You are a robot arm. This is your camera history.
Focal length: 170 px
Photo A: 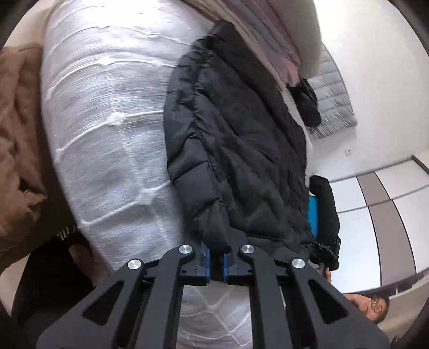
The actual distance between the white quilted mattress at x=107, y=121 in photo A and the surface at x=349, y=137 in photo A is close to 2129 millimetres.
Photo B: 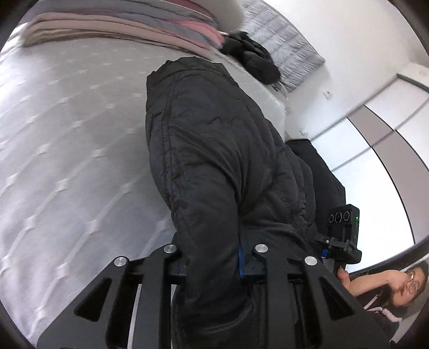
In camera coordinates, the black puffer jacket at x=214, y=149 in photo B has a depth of 102 millimetres.
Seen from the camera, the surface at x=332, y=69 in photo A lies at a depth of 1129 millimetres.
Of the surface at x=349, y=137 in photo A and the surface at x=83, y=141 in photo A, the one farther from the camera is the surface at x=349, y=137 in photo A.
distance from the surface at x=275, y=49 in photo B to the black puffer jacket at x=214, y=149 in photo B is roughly 1618 millimetres
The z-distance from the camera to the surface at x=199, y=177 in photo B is 95 millimetres.
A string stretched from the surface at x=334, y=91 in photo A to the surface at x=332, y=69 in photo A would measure 255 millimetres.
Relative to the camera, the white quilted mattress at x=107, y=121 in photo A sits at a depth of 105 millimetres.
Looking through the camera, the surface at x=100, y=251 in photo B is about 126 millimetres away.
